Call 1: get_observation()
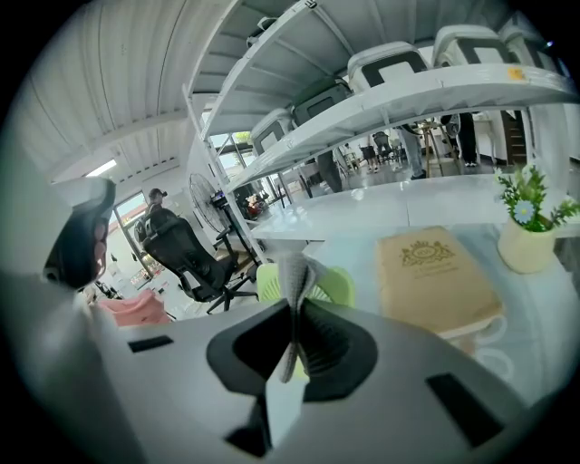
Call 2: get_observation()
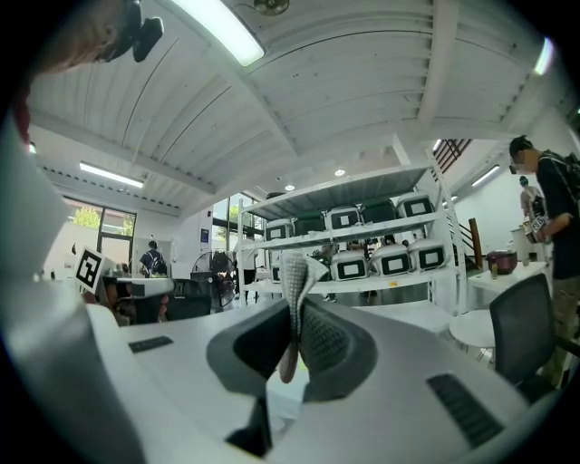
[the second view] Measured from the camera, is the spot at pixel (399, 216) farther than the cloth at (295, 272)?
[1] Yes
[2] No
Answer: 1
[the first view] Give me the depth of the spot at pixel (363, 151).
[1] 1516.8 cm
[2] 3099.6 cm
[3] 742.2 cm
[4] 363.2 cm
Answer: 4
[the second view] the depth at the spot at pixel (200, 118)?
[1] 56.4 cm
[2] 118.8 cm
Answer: 2
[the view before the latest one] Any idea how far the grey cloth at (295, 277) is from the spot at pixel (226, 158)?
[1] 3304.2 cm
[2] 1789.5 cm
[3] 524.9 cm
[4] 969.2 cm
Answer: 3
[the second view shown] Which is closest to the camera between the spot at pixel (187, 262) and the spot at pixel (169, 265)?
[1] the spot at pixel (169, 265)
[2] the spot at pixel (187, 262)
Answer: 1
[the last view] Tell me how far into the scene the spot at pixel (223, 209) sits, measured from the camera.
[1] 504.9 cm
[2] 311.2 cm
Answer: 1
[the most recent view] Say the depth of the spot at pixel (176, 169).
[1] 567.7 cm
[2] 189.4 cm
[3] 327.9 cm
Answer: 2
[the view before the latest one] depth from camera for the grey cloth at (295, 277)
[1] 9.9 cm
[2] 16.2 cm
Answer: 1
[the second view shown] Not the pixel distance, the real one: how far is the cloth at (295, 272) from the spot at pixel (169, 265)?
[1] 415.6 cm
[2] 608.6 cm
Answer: 1
